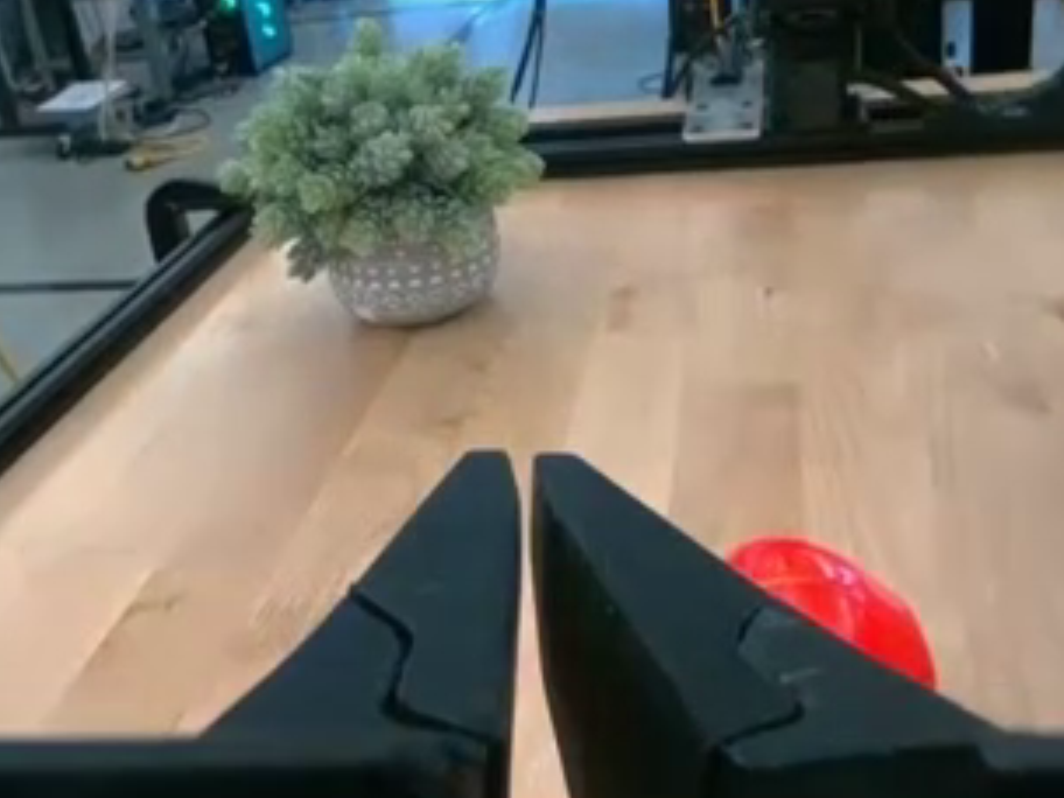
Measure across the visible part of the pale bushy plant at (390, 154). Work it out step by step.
Real span ~ 14.6 cm
Edges: (256, 237), (507, 84)
Span in the image = sqrt((507 - 256)**2 + (237 - 84)**2) = 294 px
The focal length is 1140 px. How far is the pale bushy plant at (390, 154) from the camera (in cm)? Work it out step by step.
Distance from the camera = focal length * real span / span in the image = 1140 * 14.6 / 294 = 56.6 cm
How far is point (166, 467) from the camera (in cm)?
50.5
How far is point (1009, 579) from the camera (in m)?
0.360
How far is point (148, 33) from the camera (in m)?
4.609
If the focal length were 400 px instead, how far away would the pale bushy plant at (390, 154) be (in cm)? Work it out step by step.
Distance from the camera = focal length * real span / span in the image = 400 * 14.6 / 294 = 19.9 cm
